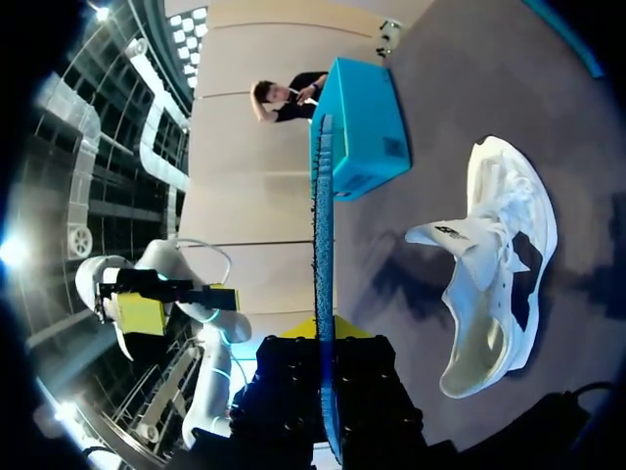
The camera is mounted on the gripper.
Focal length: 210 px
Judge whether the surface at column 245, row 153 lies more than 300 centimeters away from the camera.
No.
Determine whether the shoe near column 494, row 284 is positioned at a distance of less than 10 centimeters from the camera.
No.
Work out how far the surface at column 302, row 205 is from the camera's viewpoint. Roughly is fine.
173 centimeters or so.
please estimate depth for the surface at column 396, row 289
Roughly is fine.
About 46 centimeters.
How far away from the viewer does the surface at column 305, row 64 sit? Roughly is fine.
Maybe 143 centimeters.
